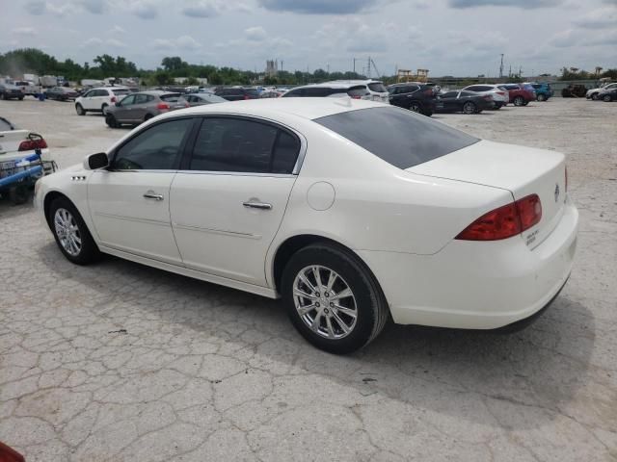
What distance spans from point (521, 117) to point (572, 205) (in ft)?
71.0

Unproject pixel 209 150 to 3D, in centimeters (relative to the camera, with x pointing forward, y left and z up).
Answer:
(375, 74, 60)

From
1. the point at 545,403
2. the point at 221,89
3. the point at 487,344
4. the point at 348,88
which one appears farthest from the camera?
the point at 221,89

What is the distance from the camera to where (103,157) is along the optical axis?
4.38m

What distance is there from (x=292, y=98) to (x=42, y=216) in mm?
3020

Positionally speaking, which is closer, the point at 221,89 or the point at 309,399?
the point at 309,399

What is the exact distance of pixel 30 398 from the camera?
2.92 m

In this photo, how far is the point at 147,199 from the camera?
4.00m

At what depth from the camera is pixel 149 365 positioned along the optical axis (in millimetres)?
3215

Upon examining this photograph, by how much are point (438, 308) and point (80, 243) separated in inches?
144

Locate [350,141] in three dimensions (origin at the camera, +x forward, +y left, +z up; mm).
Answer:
(3127, -262, 557)

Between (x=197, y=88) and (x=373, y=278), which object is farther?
(x=197, y=88)

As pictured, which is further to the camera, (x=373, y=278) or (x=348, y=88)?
(x=348, y=88)

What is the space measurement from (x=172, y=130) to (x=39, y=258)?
242 centimetres

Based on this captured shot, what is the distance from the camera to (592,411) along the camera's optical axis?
8.63 feet

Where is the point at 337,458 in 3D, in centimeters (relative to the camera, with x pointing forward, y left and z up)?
(238, -14, -108)

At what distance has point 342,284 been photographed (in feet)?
10.1

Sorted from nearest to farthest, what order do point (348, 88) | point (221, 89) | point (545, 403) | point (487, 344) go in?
point (545, 403)
point (487, 344)
point (348, 88)
point (221, 89)

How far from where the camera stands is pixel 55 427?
105 inches

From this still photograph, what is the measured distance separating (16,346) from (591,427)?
360 cm

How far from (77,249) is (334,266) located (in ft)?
10.3

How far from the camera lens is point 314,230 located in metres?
3.03

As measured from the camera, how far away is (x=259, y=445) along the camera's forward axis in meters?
2.48
